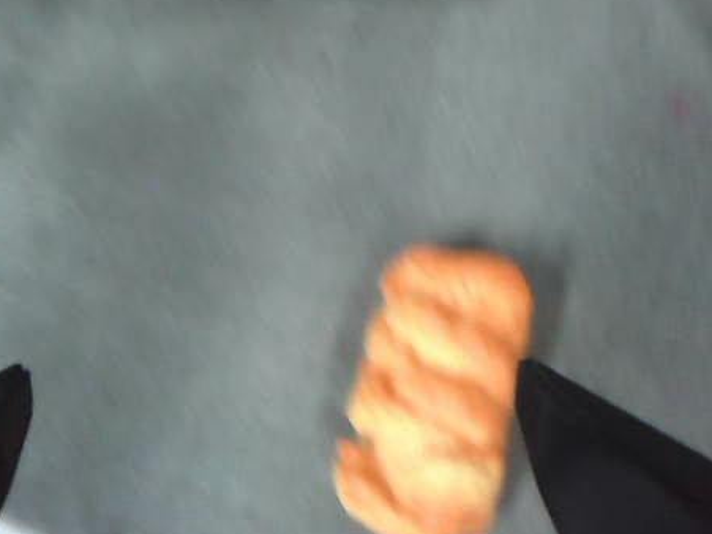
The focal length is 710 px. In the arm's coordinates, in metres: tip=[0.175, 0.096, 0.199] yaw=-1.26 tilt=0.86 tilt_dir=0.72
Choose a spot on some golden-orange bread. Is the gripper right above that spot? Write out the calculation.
Golden-orange bread: at (438, 395)
Spot straight below the gripper: (446, 451)
Gap right in the image ≈ -0.001 m
Gap up in the image ≈ 0.019 m
Image right, in the arm's axes = (cos(yaw), sin(yaw)) = (cos(-1.26), sin(-1.26)) = (0.306, -0.952)
Image up, in the arm's axes = (-sin(yaw), cos(yaw)) = (0.952, 0.306)
Move = gap right × image right + gap up × image up = -0.001 × (0.306, -0.952) + 0.019 × (0.952, 0.306) = (0.018, 0.007) m
Target = tip + move = (0.175, 0.096) + (0.018, 0.007) = (0.193, 0.103) m
Distance to move = √(0.018² + 0.007²) = 0.019 m
Lined up (within 0.02 m)? 0.019 < 0.02, so yes
